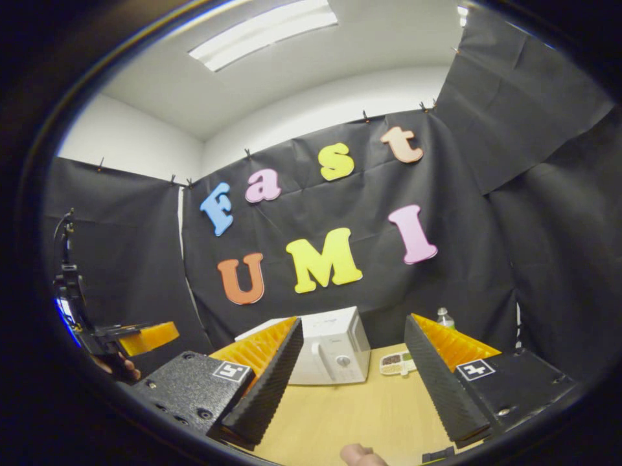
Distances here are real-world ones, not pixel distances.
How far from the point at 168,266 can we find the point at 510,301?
6.797ft

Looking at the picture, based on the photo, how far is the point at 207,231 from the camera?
130.3 cm

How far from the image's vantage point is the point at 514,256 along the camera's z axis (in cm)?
63.3

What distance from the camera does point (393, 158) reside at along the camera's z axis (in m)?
1.039

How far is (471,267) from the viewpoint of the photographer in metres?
0.801

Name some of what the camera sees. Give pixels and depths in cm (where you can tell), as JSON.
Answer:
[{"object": "microwave oven", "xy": [330, 347], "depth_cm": 54.1}, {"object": "table", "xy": [344, 414]}]

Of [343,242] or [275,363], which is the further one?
[343,242]

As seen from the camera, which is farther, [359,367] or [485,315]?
[485,315]

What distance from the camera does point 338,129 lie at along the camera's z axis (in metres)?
1.188

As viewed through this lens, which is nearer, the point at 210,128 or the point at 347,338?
the point at 347,338

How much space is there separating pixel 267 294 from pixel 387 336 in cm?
69.4

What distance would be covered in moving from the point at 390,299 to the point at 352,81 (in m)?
2.339

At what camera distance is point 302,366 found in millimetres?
579

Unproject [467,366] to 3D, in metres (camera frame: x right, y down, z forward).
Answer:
(0.070, 0.073, 0.057)

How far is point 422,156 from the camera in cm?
97.6

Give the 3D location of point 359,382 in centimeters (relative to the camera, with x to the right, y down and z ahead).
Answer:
(13.6, 58.1, 52.1)

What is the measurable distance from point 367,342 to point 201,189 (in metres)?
1.526

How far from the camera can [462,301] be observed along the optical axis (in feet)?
2.586
